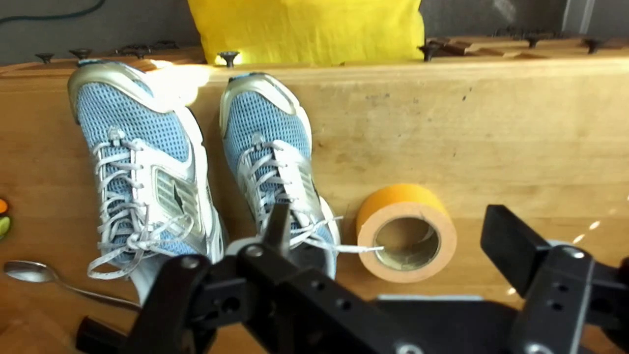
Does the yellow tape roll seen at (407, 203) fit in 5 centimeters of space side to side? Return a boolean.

False

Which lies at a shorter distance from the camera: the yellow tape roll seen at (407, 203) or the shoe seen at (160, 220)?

The shoe is the nearer one.

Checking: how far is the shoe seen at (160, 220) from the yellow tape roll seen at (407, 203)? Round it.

Somewhere around 26 centimeters.

